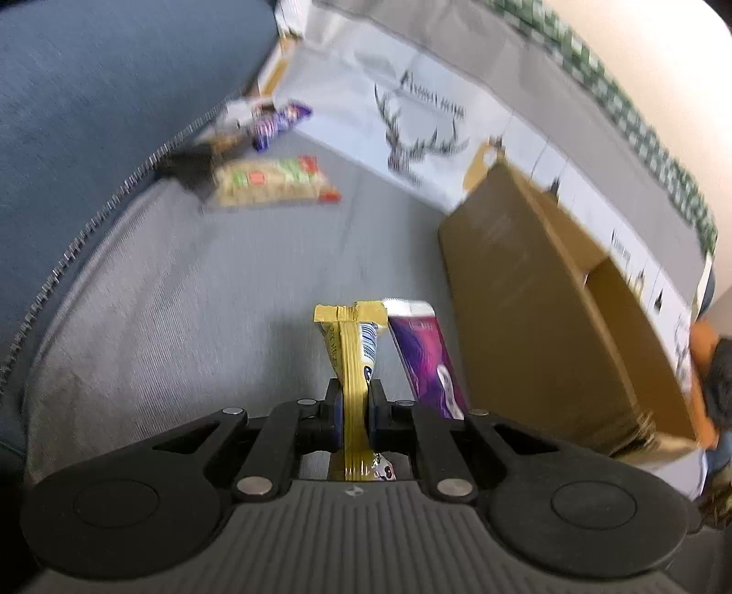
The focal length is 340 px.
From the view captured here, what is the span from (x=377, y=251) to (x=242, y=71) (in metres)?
0.262

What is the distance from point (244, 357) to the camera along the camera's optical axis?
0.195m

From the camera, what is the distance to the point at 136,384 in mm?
143

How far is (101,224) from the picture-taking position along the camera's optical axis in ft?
0.524

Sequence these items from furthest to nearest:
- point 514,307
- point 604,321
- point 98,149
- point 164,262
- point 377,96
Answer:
1. point 377,96
2. point 604,321
3. point 514,307
4. point 164,262
5. point 98,149

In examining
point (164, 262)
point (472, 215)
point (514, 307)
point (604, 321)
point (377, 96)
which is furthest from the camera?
point (377, 96)

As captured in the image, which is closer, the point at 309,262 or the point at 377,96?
the point at 309,262

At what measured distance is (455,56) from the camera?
463 millimetres

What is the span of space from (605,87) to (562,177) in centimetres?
26.1

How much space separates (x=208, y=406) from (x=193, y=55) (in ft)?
0.786

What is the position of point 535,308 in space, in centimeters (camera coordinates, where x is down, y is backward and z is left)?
(0.2, -24.1, -14.1)

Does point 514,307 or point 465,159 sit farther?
point 465,159

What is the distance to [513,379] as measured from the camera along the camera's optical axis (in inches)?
9.41

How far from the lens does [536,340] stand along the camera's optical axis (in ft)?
0.756

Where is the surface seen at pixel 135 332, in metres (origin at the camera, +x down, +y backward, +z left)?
(0.015, -0.159, 0.122)

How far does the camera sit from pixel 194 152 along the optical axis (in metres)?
0.228

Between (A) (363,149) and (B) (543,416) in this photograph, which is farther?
(A) (363,149)

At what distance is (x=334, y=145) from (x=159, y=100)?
12.10 inches

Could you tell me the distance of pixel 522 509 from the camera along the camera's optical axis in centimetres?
4.9

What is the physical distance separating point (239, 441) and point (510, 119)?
674mm

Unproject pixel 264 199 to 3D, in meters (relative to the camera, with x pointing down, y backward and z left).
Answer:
(-0.094, -0.284, 0.081)

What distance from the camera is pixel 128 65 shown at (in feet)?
0.363

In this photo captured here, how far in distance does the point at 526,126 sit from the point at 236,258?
60.2 centimetres
